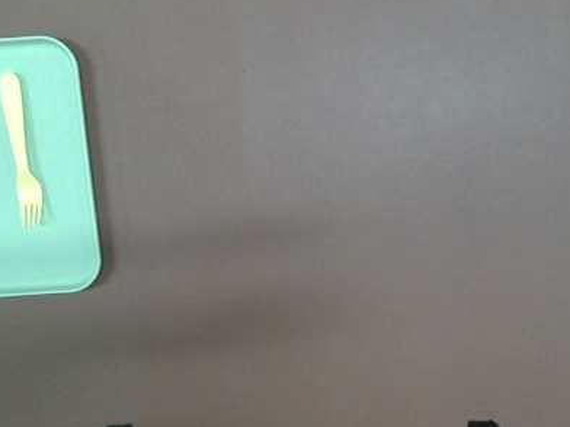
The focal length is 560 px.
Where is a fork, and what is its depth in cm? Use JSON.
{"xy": [10, 92], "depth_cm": 57.3}
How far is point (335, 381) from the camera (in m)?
0.623
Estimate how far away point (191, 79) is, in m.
0.577
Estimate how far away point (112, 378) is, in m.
0.620
